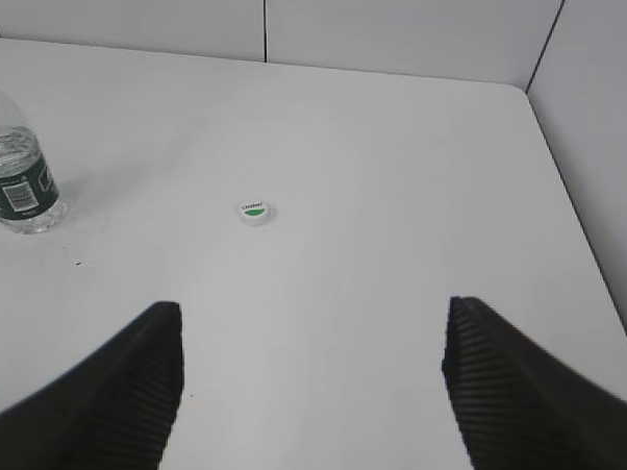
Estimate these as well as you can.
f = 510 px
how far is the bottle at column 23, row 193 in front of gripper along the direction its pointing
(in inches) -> about 13.5 inches
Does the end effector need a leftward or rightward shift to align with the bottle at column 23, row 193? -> left
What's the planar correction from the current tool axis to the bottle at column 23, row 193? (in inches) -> 10.2 inches left, 3.4 inches down
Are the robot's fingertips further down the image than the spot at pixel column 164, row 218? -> yes
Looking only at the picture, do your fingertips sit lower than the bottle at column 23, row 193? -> yes
